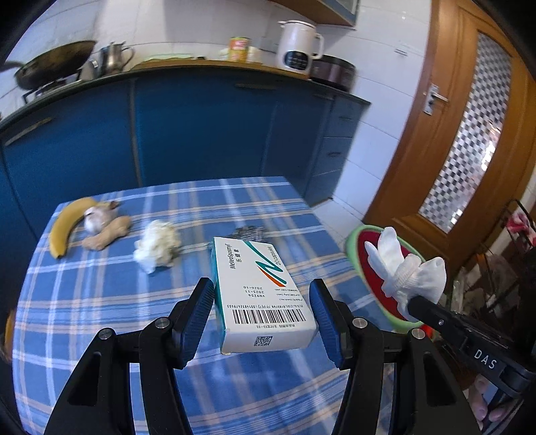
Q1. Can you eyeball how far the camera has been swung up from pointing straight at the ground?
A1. 52 degrees

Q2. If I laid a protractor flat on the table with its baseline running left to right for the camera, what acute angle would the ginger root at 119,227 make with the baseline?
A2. 48 degrees

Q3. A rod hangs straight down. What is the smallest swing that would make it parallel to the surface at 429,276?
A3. 35 degrees

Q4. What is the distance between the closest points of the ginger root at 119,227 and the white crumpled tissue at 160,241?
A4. 5.8 cm

